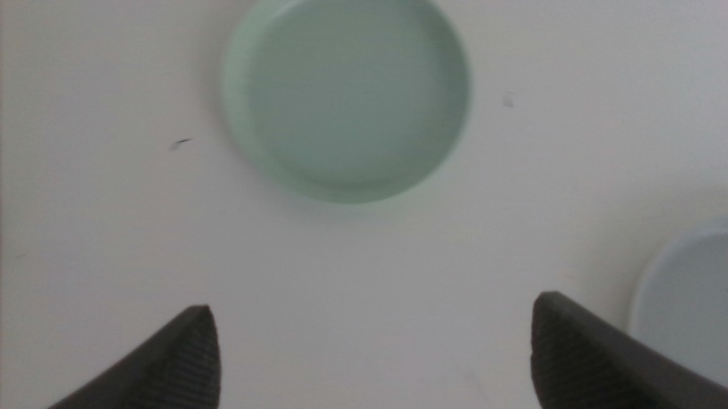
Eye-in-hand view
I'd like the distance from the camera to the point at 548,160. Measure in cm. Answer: approximately 39.0 cm
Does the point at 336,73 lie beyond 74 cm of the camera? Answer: no
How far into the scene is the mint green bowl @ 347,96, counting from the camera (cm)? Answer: approximately 40.5 cm
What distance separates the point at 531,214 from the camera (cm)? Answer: approximately 38.1 cm
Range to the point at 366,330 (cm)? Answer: approximately 36.7 cm
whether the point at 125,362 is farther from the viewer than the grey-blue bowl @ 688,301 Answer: no
